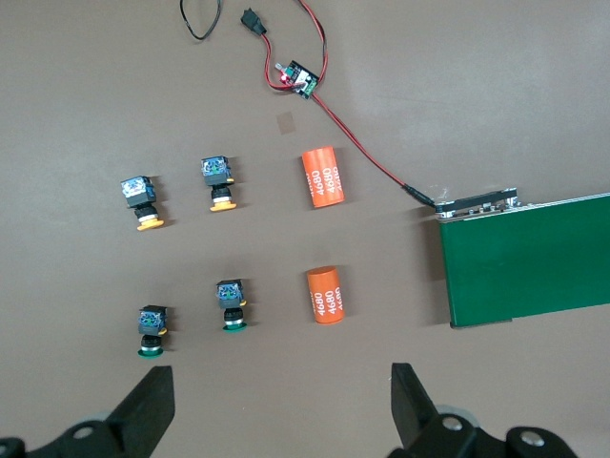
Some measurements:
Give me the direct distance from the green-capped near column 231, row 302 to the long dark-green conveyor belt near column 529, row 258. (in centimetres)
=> 42.8cm.
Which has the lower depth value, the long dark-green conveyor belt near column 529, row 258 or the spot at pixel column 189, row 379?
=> The long dark-green conveyor belt near column 529, row 258.
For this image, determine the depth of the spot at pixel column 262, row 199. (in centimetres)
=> 57.2cm.
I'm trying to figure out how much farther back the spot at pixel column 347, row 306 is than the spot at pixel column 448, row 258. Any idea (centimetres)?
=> 8.6cm.
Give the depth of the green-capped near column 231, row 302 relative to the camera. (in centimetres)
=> 56.5cm.
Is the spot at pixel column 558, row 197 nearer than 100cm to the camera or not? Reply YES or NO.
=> YES.
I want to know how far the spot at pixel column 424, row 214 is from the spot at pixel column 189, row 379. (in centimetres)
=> 47.1cm.
